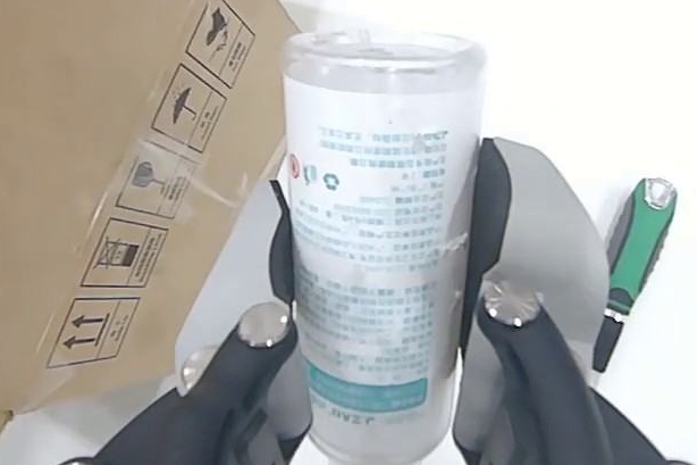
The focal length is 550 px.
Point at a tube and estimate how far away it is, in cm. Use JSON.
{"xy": [381, 121], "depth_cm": 9.5}
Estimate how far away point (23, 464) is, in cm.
37.6
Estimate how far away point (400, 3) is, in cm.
40.0
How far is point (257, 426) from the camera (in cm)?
7.8
